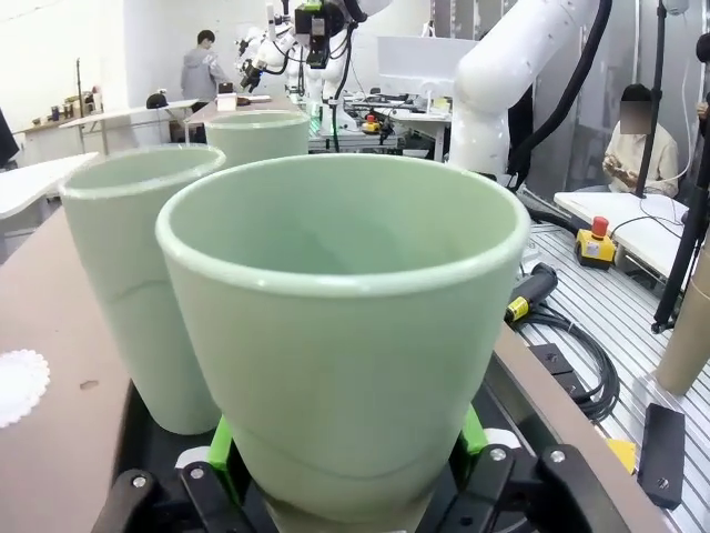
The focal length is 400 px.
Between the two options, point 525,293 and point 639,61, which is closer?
point 525,293

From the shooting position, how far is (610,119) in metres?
2.658

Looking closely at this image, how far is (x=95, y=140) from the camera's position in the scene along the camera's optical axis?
9.990 ft

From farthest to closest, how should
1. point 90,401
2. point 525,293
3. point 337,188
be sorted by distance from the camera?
point 525,293
point 90,401
point 337,188

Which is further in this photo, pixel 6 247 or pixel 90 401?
pixel 6 247

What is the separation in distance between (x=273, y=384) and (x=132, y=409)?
216 millimetres

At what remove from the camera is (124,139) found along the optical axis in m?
3.128

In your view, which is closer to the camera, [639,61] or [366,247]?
[366,247]

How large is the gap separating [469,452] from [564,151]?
3.836 meters

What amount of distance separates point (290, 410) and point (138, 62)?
4.247m

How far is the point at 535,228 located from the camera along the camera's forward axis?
3.014 ft

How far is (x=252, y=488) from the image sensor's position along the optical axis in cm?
19.8

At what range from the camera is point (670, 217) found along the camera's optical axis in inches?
34.58

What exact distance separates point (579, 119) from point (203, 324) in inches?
147.87

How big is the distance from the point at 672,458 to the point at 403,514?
0.437 meters

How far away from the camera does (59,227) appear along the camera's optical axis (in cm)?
52.1

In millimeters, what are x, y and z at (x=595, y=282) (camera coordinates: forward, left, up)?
(697, -479, -24)

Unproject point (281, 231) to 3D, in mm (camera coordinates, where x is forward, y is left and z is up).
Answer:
(114, 21, 11)

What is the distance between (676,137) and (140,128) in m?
4.347

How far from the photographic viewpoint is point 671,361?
1.380 feet

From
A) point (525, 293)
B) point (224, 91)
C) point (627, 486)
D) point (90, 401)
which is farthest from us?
point (224, 91)

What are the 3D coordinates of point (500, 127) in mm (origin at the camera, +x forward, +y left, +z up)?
(639, -257, 250)

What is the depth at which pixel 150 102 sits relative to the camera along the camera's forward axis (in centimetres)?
260.1
